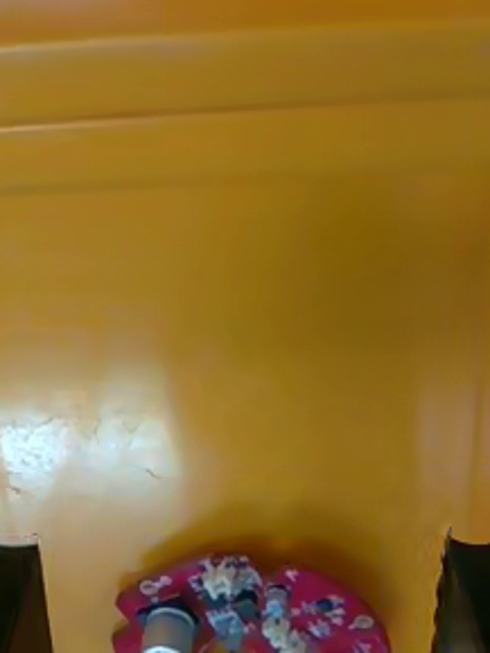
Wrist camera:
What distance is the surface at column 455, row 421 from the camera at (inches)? 11.2 inches from the camera.
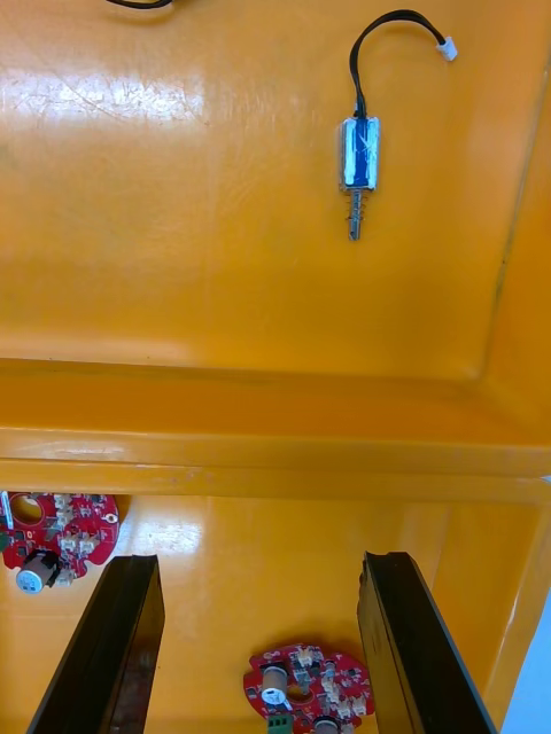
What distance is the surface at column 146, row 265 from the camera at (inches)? 8.8 inches from the camera.
